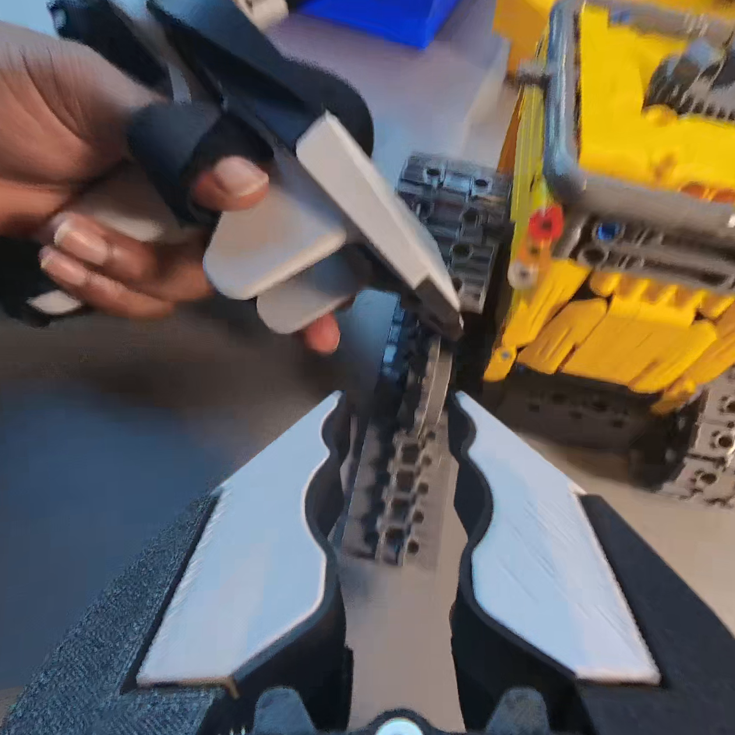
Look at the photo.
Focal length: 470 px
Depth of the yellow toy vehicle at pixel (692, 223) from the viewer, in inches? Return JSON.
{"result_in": 4.3}
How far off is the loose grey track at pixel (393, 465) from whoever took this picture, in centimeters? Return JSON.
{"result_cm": 17.7}
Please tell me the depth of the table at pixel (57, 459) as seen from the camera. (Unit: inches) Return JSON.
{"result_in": 7.4}
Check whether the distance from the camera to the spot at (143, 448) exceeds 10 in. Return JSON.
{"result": false}
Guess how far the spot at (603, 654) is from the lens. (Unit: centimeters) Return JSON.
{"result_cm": 5.7}
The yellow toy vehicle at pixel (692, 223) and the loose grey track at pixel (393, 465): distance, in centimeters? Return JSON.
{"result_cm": 11.8}
